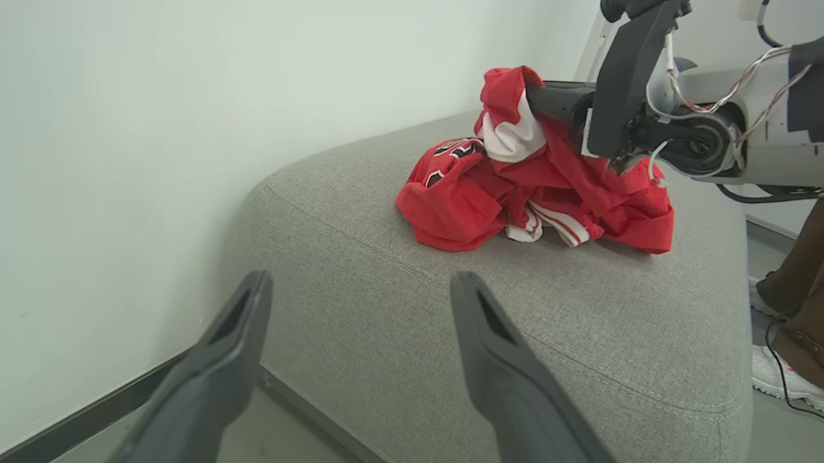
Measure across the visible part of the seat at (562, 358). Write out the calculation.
Real size ≈ 53.9 cm
Endpoints: (220, 250), (753, 419)
Size in the image = √((753 - 220)² + (419 - 250)²) = 559 px
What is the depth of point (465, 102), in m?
0.972
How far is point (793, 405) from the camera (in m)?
0.845
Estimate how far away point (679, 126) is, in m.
0.286
